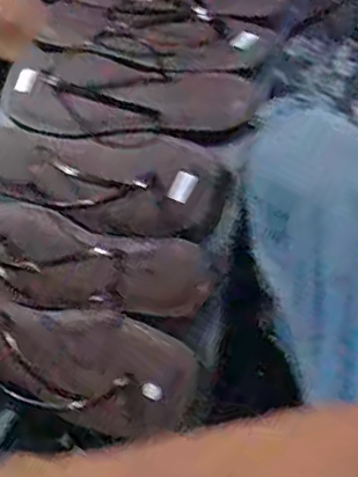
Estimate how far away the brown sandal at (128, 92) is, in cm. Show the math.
Edges: (3, 87), (257, 108)
True size ≈ 23.1 cm
Size in the image = √((257 − 3)² + (108 − 87)²) = 255 px
Focal length ≈ 640 px
Distance from the camera = focal length × true size / size in the image = 640 × 23.1 / 255 = 58.0 cm
